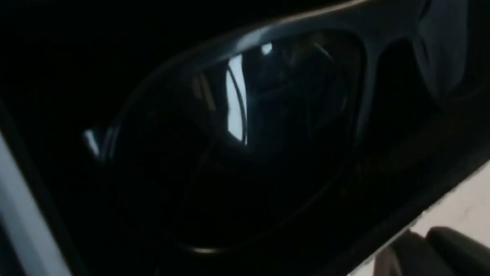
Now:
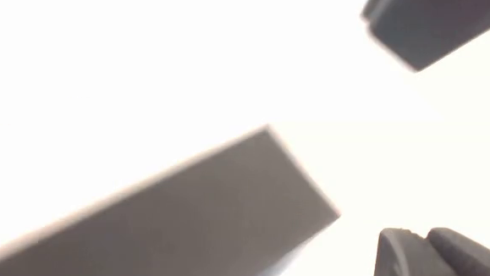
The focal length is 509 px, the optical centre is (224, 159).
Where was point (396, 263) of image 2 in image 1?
on the gripper
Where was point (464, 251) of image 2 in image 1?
on the gripper
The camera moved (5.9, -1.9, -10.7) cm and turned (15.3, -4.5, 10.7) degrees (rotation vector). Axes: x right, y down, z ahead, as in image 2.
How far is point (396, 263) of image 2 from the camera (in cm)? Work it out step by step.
In image 1: it moves with the camera, so can't triangulate
Depth ≈ 9.7 cm
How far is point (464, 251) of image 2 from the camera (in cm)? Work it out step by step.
In image 1: it moves with the camera, so can't triangulate
Depth ≈ 9.8 cm
